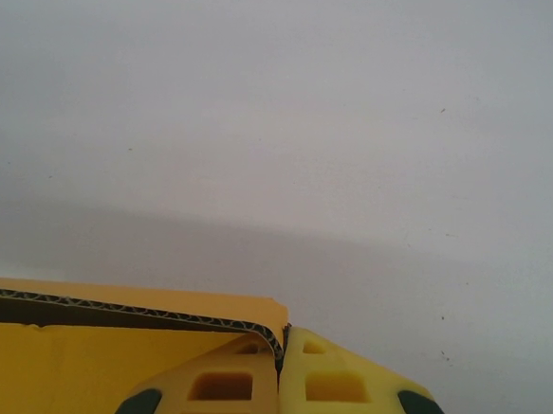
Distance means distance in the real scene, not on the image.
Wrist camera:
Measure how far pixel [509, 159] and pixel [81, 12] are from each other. 419 millimeters.
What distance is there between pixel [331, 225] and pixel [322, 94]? 127 millimeters.
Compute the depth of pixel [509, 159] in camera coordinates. 280 millimeters.
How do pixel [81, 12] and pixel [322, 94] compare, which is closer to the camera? Pixel [322, 94].
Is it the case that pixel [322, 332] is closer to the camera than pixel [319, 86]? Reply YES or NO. YES.
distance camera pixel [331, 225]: 248 millimeters.
